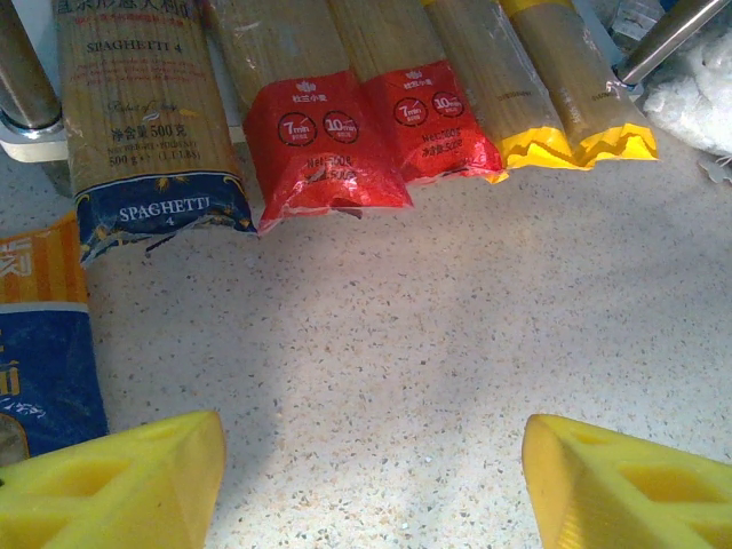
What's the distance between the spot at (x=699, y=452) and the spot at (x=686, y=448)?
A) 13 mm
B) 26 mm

A) 13 mm

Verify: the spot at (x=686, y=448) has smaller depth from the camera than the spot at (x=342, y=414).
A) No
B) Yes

A) No

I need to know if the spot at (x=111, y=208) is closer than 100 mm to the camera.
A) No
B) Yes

A) No

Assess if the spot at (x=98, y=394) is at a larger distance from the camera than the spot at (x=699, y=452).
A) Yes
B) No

B) No

